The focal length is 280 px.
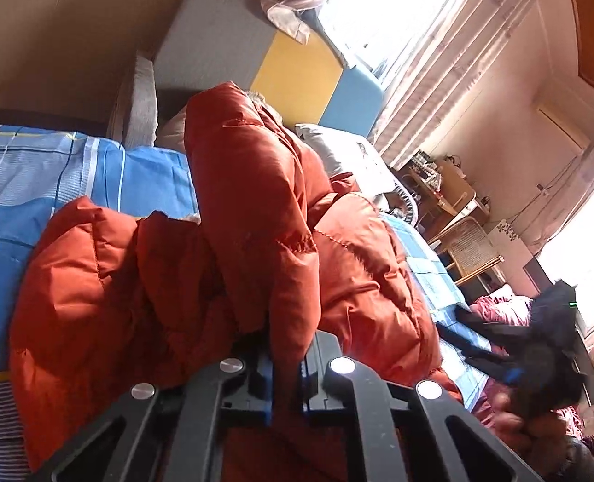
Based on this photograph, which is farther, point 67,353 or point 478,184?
point 478,184

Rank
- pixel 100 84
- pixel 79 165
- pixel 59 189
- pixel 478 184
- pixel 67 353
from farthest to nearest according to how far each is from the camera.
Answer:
pixel 478 184 → pixel 100 84 → pixel 79 165 → pixel 59 189 → pixel 67 353

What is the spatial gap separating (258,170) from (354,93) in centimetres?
134.3

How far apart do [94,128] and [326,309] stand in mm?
1359

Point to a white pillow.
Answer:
(351, 155)

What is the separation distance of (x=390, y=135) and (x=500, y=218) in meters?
2.063

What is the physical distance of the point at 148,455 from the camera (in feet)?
0.156

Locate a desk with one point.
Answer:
(442, 191)

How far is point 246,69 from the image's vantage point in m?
0.893

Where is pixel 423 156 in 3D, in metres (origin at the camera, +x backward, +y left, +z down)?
(-2.212, -1.099, -0.726)

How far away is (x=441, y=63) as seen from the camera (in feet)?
4.227

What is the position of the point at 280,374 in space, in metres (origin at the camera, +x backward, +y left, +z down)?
(-0.086, 0.005, 0.044)

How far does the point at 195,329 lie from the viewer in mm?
116

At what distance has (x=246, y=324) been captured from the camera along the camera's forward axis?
10.7 centimetres

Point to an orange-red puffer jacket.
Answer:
[171, 283]

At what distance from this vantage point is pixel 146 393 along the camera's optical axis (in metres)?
0.063

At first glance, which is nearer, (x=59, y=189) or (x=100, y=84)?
(x=59, y=189)

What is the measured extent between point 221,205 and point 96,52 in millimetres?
1285

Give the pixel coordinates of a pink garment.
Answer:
[498, 307]

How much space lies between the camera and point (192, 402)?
0.201 feet

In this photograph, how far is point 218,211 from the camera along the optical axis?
11.3 cm
